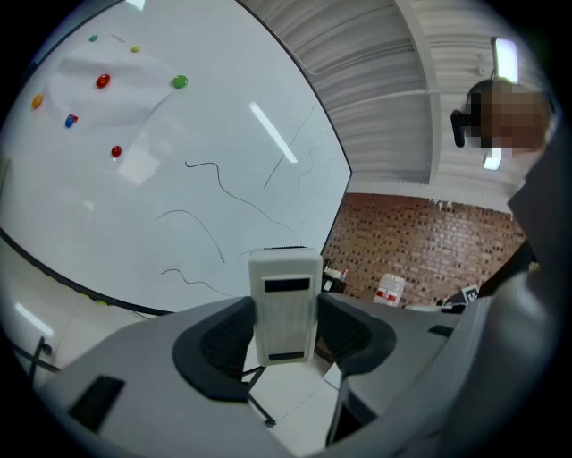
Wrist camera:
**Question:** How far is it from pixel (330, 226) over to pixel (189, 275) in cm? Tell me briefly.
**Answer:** Straight line: 74.0 centimeters.

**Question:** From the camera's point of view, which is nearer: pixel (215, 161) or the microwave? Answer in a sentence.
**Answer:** I can't find the microwave in this picture.

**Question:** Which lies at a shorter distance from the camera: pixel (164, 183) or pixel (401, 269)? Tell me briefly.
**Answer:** Looks like pixel (164, 183).

